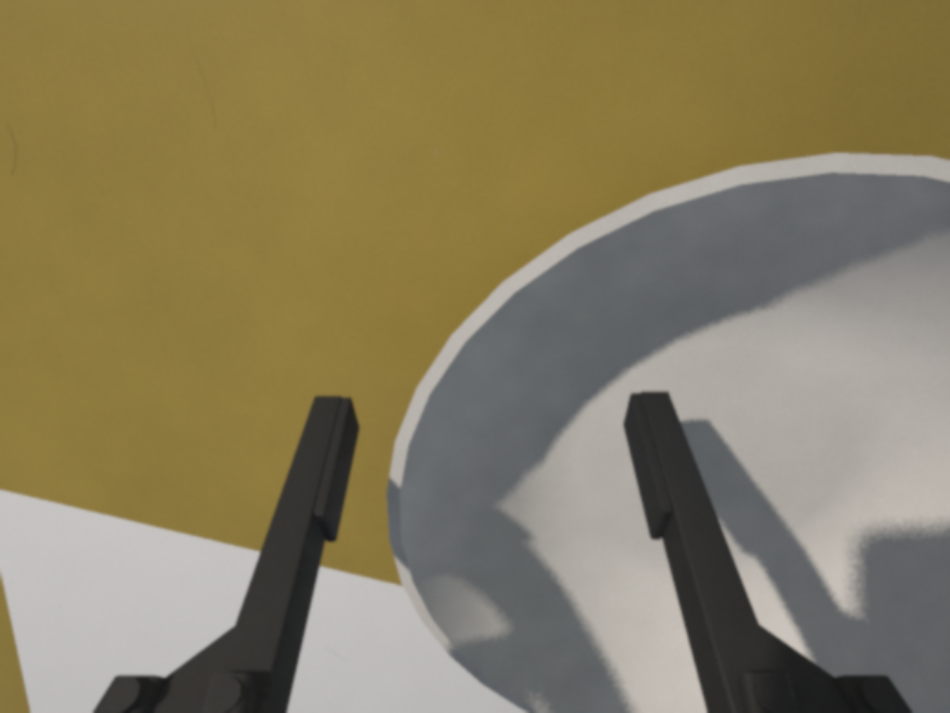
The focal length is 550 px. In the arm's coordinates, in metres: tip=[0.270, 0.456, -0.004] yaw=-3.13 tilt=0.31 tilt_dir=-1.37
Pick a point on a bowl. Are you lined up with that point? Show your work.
Bowl: pixel (771, 409)
Where the gripper would land: (491, 397)
Offset right in the image: about 0.073 m
Offset up in the image: about -0.010 m
Image right, in the arm's axes = (cos(yaw), sin(yaw)) = (cos(-3.13), sin(-3.13)) = (-1.000, -0.012)
Image up, in the arm's axes = (-sin(yaw), cos(yaw)) = (0.012, -1.000)
Move = offset right * image right + offset up * image up = 0.073 * (-1.000, -0.012) + (-0.010) * (0.012, -1.000) = (-0.073, 0.009) m
New position = tip + move = (0.270, 0.456) + (-0.073, 0.009) = (0.197, 0.465) m
Length of the move = sqrt((-0.073)^2 + 0.009^2) = 0.074 m
Lined up (within 0.02 m)? 0.074 >= 0.02, so no
